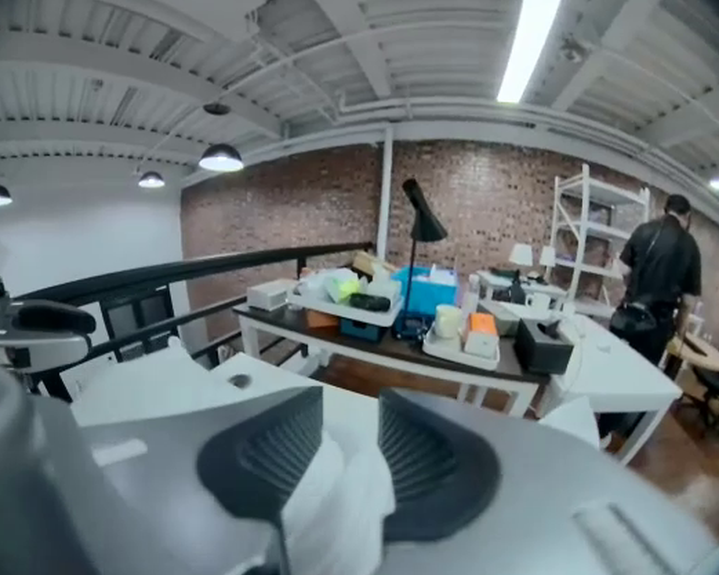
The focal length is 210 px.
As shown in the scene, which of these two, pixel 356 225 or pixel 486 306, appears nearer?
pixel 486 306

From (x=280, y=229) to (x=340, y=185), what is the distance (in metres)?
1.290

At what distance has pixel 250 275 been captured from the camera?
3.842m

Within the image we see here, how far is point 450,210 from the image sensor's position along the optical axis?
94.36 inches

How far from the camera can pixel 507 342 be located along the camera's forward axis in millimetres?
646

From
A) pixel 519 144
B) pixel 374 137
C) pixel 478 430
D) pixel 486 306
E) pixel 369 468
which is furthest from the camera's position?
pixel 374 137

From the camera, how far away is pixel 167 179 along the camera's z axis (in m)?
3.830

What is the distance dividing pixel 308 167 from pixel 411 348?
10.737ft

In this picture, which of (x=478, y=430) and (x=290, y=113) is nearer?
(x=478, y=430)

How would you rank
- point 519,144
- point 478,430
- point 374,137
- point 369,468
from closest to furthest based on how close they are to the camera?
point 478,430 < point 369,468 < point 519,144 < point 374,137

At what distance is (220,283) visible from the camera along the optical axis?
168.96 inches

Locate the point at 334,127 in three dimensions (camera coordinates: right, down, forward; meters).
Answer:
(-0.355, -2.451, 2.706)

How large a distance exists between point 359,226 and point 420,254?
3.040 ft

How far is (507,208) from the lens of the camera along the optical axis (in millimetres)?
2146

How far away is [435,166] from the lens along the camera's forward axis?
7.690 feet

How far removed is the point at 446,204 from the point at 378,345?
7.783 ft

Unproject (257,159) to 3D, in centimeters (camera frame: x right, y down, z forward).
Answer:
(-186.7, -239.0, 323.9)

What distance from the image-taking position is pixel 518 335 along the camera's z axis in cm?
61.7

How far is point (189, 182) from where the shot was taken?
4.076 m

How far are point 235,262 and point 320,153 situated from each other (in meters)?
2.750

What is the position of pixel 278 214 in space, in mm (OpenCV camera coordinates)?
(-1396, -1269, 3325)

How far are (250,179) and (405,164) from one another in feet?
9.392

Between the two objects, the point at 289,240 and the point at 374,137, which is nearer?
the point at 374,137
